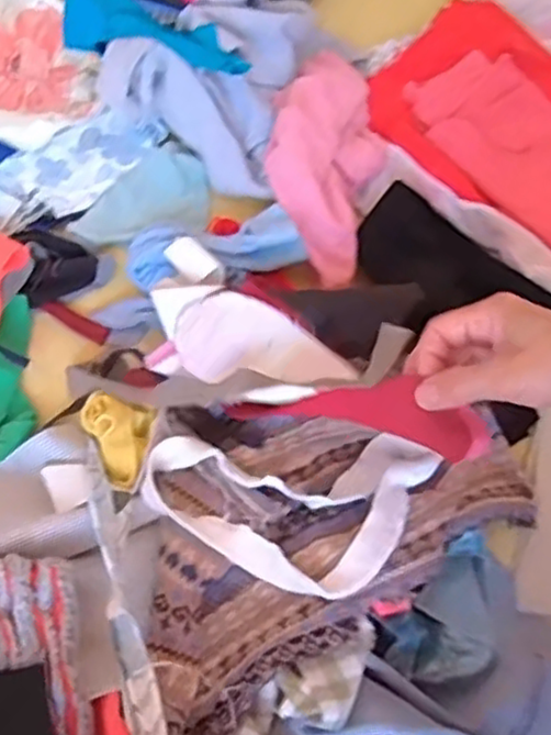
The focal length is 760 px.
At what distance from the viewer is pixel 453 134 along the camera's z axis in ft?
2.283

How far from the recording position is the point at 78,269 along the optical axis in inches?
25.54

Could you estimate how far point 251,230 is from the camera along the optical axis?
25.53 inches

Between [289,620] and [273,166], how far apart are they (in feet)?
1.221

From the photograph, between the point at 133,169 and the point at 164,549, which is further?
the point at 133,169

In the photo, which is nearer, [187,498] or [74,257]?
[187,498]

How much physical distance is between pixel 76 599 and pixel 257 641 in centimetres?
12.2

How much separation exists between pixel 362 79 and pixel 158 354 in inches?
13.38

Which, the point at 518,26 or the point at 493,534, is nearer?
the point at 493,534

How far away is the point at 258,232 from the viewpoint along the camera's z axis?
0.643 meters

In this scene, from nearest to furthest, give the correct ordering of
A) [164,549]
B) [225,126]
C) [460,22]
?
[164,549], [225,126], [460,22]

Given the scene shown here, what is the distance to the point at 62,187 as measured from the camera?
0.692 metres

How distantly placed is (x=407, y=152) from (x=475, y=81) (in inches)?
4.23

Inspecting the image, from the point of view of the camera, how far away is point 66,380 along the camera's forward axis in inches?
24.45

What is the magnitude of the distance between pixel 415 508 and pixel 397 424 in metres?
0.092

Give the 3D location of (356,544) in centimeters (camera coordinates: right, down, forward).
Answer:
(5.3, 11.5, 51.0)

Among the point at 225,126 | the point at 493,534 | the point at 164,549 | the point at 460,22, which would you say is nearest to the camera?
the point at 164,549

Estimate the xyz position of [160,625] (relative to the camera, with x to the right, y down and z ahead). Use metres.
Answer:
(-0.077, 0.172, 0.518)

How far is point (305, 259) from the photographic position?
65.0 centimetres

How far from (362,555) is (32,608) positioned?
216 millimetres

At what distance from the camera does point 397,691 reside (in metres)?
0.508

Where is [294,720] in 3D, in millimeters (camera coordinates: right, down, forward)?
(11, 212, 475)

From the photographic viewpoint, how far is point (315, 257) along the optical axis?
65.2 cm
